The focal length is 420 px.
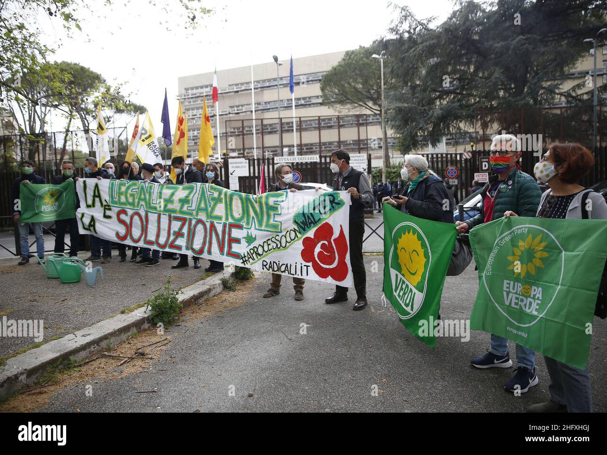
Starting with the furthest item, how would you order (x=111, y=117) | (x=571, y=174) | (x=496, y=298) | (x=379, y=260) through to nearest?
(x=111, y=117)
(x=379, y=260)
(x=496, y=298)
(x=571, y=174)

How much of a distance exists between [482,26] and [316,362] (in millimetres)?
25271

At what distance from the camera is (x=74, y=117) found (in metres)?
9.00

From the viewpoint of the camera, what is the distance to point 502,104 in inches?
883

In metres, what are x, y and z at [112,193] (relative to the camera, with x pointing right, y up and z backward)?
(-3.72, 0.66, -8.15)

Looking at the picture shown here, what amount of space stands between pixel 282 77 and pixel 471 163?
1889 inches

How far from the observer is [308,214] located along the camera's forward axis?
19.1 ft

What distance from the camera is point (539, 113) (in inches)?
787

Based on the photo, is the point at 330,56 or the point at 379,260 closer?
the point at 379,260

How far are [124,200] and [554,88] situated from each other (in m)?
22.5

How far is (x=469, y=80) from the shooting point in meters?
24.6

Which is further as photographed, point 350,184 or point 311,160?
point 311,160

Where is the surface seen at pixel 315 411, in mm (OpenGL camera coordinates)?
(87, -1353, -3068)

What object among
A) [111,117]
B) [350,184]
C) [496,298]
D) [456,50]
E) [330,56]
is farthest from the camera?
[330,56]

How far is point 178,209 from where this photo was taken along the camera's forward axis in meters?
7.27

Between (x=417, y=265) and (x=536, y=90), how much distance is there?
21.6m

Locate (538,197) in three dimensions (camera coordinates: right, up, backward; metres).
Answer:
(1.97, 0.25, -3.51)

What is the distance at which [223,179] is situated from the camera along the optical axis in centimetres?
1833

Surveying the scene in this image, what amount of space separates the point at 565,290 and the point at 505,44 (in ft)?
77.4

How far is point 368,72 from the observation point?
40.4 metres

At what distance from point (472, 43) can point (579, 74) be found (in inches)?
443

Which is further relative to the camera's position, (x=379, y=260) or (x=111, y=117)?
(x=111, y=117)

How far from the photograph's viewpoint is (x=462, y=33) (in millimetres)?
23823
